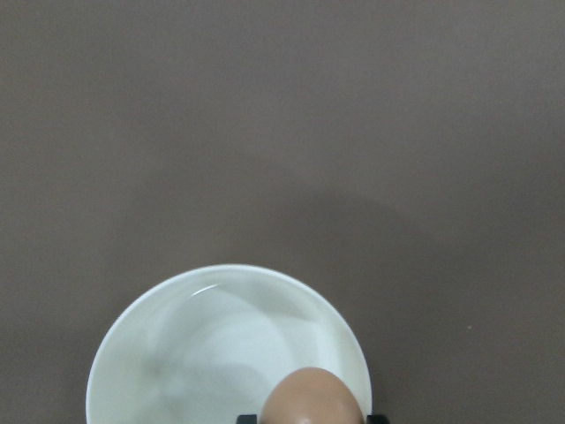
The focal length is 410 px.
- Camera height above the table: 8 inches
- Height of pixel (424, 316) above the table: 0 inches
